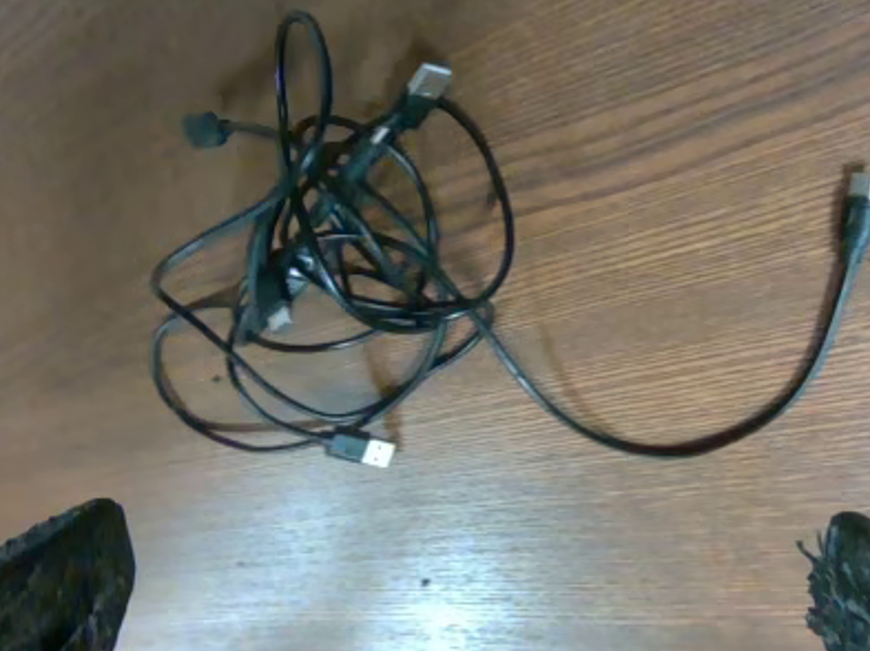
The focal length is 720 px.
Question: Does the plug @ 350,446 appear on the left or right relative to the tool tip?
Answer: Left

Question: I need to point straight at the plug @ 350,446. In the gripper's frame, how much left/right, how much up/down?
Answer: Left by 63 millimetres, down by 144 millimetres

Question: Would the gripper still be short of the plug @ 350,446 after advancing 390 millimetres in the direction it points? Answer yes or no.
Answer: No

